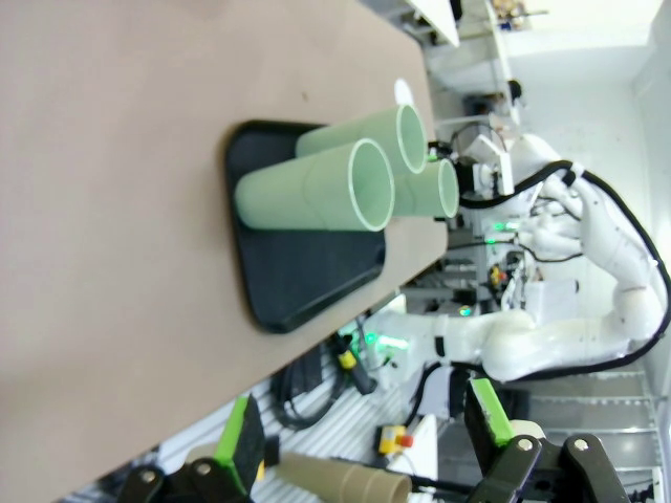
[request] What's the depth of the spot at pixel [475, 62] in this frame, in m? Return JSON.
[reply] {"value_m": 3.119}
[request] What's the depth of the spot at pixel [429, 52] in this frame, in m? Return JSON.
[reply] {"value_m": 3.255}
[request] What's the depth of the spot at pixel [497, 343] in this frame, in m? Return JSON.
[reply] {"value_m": 0.766}
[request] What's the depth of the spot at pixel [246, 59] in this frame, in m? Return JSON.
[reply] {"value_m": 0.424}
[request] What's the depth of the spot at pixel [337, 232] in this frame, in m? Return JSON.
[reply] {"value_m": 0.579}
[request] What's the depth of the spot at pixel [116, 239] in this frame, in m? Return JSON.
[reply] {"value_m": 0.299}
